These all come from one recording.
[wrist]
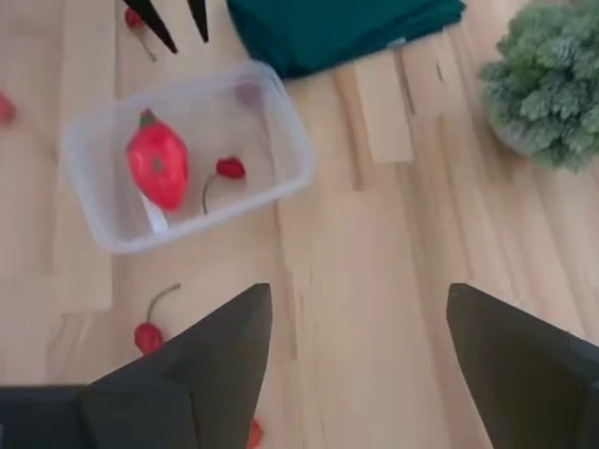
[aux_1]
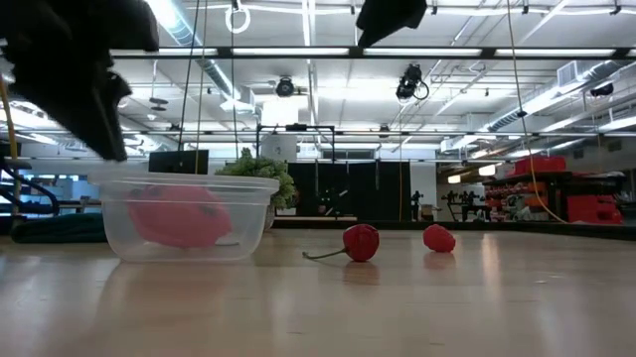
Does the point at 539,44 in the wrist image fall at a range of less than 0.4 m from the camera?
yes
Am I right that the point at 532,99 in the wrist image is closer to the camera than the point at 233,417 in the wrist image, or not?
no
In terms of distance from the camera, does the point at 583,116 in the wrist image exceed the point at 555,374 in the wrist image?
yes
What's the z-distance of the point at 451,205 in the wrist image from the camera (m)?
roughly 0.372 m
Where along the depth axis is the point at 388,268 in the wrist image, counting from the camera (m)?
roughly 0.350 m
